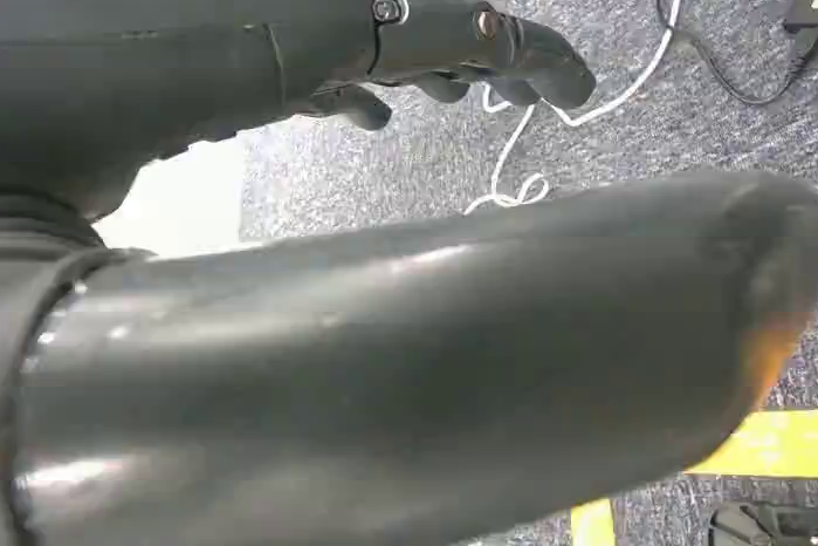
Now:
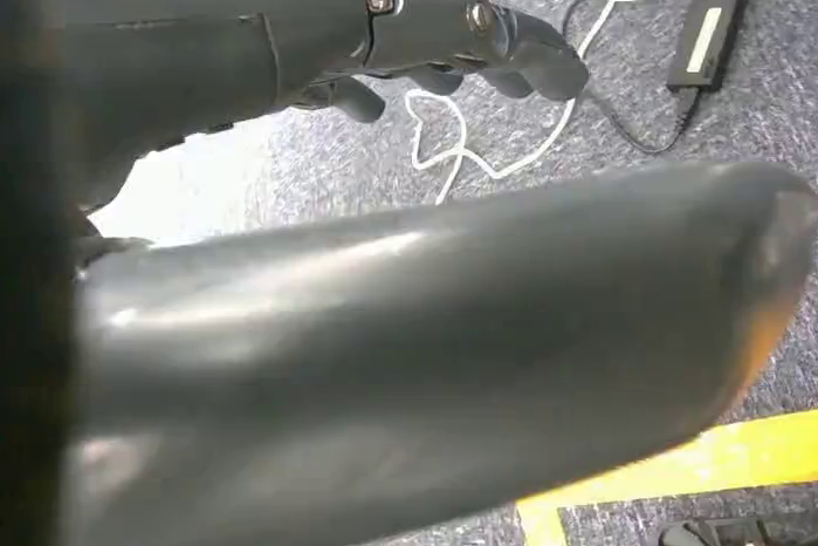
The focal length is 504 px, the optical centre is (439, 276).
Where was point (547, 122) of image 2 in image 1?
[633, 65]
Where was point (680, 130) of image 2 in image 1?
[792, 79]
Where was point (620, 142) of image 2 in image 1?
[717, 90]
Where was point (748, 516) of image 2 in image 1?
[817, 507]
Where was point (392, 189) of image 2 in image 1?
[460, 132]
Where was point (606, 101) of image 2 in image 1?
[706, 42]
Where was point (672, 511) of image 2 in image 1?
[729, 491]
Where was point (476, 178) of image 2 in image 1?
[550, 125]
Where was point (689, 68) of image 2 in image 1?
[816, 3]
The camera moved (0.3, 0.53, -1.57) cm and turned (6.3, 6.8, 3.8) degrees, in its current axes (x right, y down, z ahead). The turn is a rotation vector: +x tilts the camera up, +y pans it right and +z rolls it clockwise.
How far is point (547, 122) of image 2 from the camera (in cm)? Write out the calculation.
In image 1: (633, 65)
Lens distortion: small
Without the rotation = (633, 65) rotated by (-6.3, -6.8, -3.8) degrees = (550, 124)
Parallax in x = 550 - 547 = 3 px, too small to triangulate
Depth by eye ≈ 71.2 cm
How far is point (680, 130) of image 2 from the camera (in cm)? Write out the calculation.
In image 1: (792, 79)
Lens distortion: small
Without the rotation = (792, 79) rotated by (-6.3, -6.8, -3.8) degrees = (688, 133)
Parallax in x = 688 - 680 = 8 px, too small to triangulate
Depth by eye ≈ 56.1 cm
